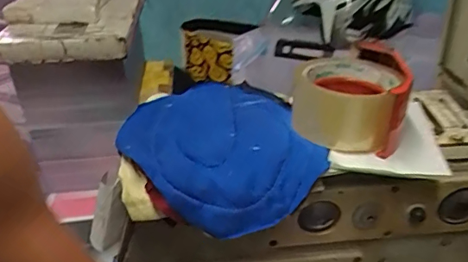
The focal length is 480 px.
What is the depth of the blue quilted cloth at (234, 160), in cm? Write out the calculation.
Opposite edges: (153, 100), (274, 225)
Physical span: about 15.6 cm
Span in the image = sqrt((274 - 153)^2 + (225 - 100)^2) = 174 px
Depth = focal length * physical span / span in the image = 480 * 15.6 / 174 = 43.0 cm
